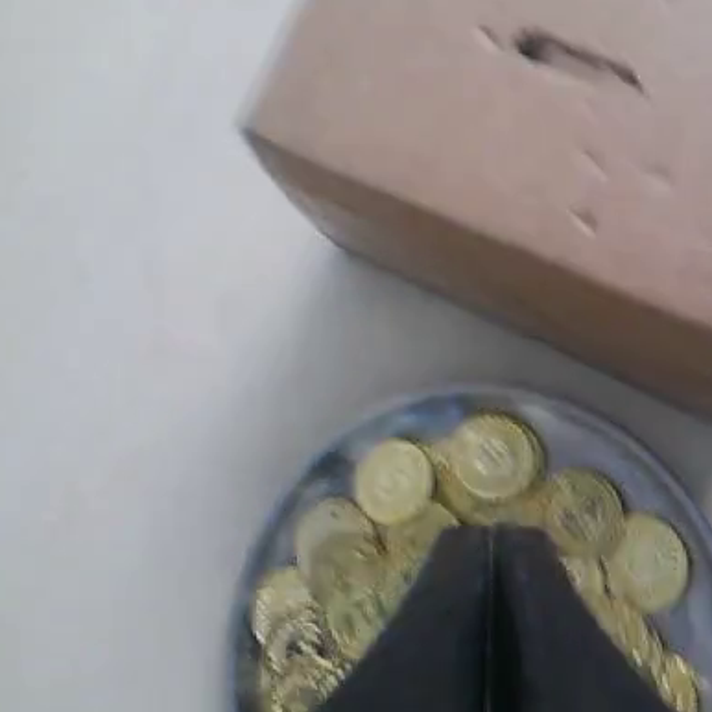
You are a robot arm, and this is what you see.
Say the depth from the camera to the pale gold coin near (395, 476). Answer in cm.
about 38.0 cm
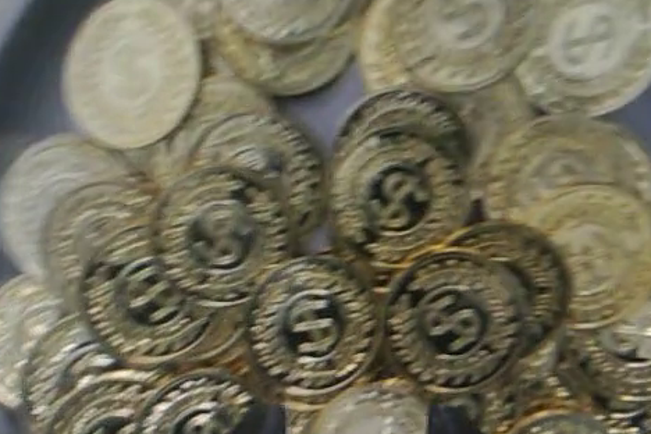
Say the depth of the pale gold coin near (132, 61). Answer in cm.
about 16.2 cm
